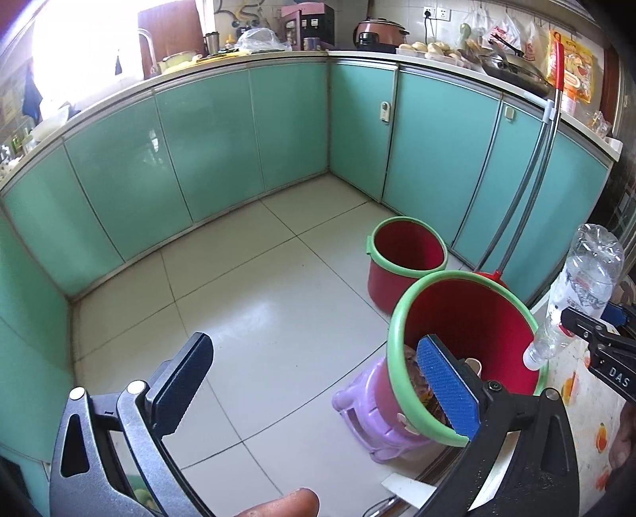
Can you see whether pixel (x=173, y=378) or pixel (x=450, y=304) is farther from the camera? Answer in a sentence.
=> The farther one is pixel (x=450, y=304).
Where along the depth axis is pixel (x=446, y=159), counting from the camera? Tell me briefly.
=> About 763 mm.
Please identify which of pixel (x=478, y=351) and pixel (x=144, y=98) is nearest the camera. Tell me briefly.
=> pixel (x=478, y=351)
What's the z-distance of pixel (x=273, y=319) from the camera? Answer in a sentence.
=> Its depth is about 805 mm.
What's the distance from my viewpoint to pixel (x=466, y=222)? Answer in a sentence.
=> I'd say 820 mm.
